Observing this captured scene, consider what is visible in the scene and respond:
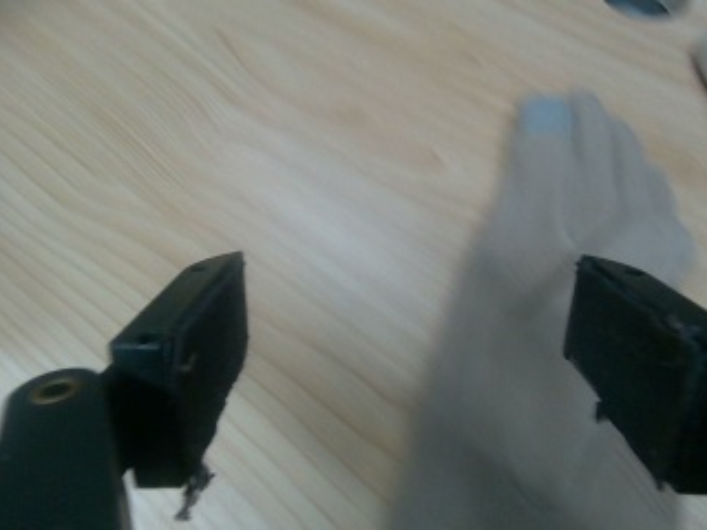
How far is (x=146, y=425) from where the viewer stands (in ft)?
0.226

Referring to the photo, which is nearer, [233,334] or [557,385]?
[233,334]

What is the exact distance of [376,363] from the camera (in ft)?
0.569

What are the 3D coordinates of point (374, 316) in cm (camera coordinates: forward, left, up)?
(18.1, -0.8, -2.0)

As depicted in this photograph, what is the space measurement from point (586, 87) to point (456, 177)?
0.085m

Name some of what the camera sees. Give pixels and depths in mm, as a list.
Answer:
- beige glove (542, 332): 168 mm

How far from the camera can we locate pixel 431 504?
5.89 inches

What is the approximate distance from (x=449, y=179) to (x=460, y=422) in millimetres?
101

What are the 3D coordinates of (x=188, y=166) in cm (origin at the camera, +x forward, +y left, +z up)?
(21.2, 7.3, 4.3)

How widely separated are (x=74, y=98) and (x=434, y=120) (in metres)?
0.172

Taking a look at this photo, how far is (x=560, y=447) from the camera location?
0.499 feet

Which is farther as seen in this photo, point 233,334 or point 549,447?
point 549,447

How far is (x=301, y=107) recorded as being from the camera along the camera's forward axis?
22.6cm

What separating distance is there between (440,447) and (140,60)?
227 mm

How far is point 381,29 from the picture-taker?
9.72 inches

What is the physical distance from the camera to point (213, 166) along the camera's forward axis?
0.695 ft

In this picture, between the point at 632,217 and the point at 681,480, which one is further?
the point at 632,217

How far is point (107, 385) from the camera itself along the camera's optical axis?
0.067 metres
